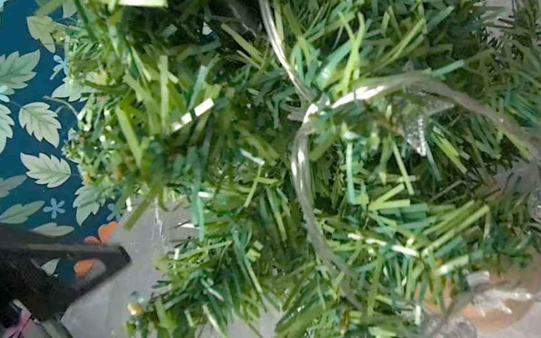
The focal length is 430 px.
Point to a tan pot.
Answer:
(505, 298)

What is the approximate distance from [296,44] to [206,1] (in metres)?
0.029

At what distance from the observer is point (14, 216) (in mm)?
763

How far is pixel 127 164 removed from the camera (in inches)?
5.32

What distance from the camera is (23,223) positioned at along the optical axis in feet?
2.531

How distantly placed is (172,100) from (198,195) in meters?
0.031

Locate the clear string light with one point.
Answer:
(304, 160)

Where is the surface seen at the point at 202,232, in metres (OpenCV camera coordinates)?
(-0.022, 0.021, 0.167)

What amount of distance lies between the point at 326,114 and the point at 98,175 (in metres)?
0.070

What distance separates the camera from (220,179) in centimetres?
14.8

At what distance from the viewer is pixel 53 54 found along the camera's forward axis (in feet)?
2.436

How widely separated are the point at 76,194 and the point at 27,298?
1.754 feet

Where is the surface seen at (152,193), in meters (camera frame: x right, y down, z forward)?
(-0.033, 0.006, 0.140)

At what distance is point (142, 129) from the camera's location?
0.441ft

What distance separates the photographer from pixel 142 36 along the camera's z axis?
0.423ft

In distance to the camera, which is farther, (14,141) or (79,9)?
(14,141)

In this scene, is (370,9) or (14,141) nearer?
(370,9)

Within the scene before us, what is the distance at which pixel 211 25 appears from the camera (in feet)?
0.449
